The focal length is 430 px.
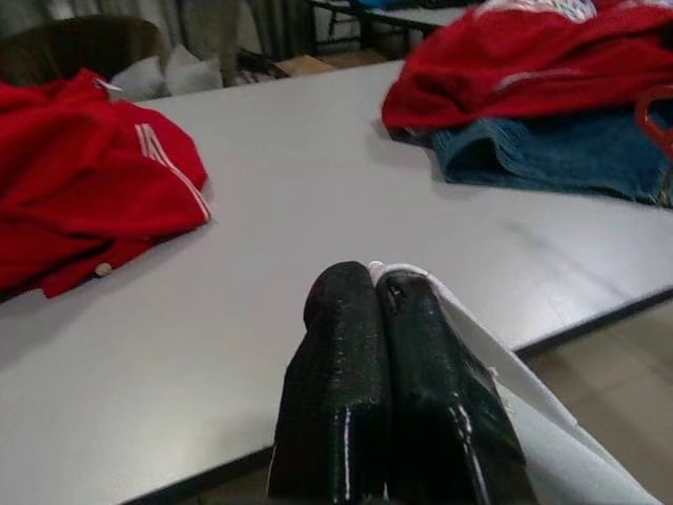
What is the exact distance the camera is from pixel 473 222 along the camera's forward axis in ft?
1.157

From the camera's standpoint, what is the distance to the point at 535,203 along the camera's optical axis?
37.2 centimetres

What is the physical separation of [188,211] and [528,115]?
33.5 cm

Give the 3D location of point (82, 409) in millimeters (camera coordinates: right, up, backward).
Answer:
(-136, -83, -226)

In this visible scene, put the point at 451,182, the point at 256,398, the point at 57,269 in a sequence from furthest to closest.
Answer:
the point at 451,182
the point at 57,269
the point at 256,398

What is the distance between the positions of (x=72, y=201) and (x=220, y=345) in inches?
6.66

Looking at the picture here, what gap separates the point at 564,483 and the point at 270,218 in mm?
326

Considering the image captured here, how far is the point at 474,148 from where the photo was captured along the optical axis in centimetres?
40.7

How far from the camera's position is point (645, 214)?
349 millimetres

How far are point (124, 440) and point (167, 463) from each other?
1.13 inches

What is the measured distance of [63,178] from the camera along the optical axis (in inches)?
12.41

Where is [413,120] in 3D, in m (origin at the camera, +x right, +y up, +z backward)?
(0.084, 0.150, -0.486)

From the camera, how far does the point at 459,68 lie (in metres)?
0.468

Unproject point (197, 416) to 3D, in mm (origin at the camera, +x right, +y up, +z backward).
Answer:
(-73, -84, -220)

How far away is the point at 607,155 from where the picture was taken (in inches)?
15.53

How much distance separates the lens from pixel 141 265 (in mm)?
331

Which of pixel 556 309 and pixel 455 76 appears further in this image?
pixel 455 76

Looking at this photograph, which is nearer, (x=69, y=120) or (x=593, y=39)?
(x=69, y=120)

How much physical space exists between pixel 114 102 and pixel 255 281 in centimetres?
24.7

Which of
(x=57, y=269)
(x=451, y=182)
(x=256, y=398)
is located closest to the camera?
(x=256, y=398)

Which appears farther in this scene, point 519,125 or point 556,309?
point 519,125

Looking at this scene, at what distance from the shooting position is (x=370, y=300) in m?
0.077
